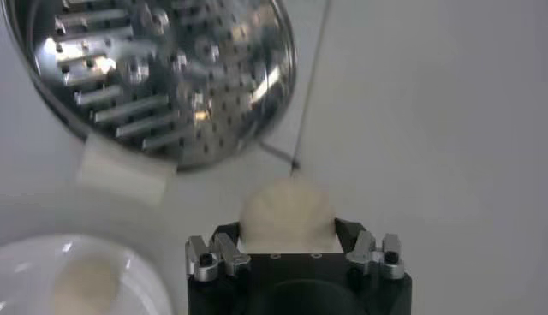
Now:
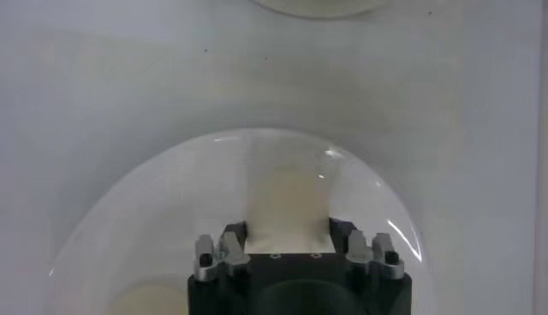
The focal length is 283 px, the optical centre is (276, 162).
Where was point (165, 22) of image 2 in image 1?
[44, 160]
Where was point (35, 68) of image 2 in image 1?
out of view
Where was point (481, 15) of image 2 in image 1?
[248, 183]
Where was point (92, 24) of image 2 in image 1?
out of view
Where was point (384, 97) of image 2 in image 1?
[175, 220]
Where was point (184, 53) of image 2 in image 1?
[51, 179]
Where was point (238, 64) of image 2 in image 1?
[85, 190]
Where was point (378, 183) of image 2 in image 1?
[151, 272]
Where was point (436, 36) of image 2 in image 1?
[218, 190]
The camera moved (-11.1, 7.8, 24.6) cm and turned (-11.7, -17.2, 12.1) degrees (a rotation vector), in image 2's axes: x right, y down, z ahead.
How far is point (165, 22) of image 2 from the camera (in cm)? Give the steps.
Same point in image 1: (44, 160)
Lens distortion: small
Without the rotation = (44, 160) rotated by (11.7, 17.2, -12.1) degrees = (158, 140)
Parallax in y = 140 - 22 = 118 px
Pixels from centre = 140 - 162 = -22 px
Depth = (focal length * move down - pixels from centre * move ahead) / parallax = (283 * 7.8 - (-22) * 24.6) / 118 = (2207.4 - (-541.2)) / 118 = 2748.6 / 118 = 23.3 cm
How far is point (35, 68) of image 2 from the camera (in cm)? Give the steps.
Same point in image 1: out of view, so can't triangulate
Depth ≈ 21.1 cm
